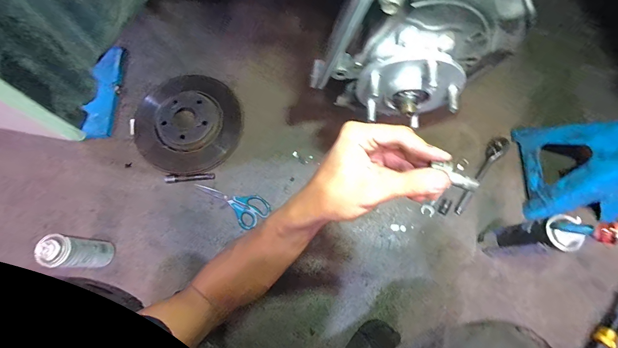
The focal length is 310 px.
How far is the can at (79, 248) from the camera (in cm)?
66.3
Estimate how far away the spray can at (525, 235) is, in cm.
64.6
